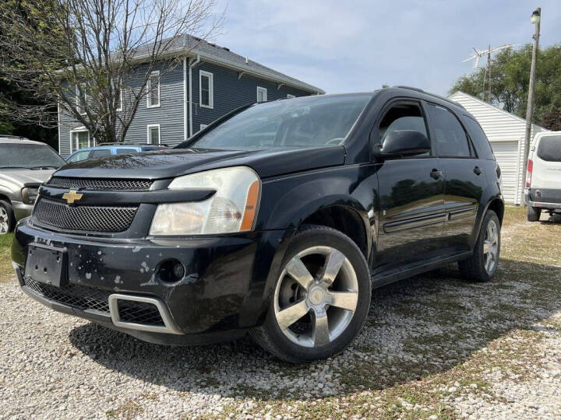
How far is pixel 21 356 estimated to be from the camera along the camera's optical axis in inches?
110

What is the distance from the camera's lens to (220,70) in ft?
73.4

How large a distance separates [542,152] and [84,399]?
11.1 meters

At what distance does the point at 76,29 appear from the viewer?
48.6 ft

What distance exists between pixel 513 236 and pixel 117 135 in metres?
14.2

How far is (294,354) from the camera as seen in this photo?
2574 mm

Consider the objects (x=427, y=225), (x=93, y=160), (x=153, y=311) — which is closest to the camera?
(x=153, y=311)

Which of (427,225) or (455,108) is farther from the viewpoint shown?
(455,108)

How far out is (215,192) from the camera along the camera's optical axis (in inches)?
90.9

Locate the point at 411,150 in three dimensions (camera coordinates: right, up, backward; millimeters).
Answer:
(869, 394, -3191)

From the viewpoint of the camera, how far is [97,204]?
7.95 ft

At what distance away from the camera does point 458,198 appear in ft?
13.3

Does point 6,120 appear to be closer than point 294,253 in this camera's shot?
No

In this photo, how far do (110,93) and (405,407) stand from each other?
15225 mm

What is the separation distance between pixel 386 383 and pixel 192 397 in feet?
3.23

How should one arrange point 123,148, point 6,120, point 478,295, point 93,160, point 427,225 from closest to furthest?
1. point 93,160
2. point 427,225
3. point 478,295
4. point 123,148
5. point 6,120

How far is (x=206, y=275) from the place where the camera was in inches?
86.2

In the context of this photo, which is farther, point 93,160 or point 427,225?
point 427,225

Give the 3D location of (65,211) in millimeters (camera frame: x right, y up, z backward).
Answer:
(-1157, -10, -2590)

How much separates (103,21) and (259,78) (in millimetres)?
10793

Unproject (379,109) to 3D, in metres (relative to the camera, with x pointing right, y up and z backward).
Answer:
(0.69, 0.70, -3.37)

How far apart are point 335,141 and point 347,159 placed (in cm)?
22

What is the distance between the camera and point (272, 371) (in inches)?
103
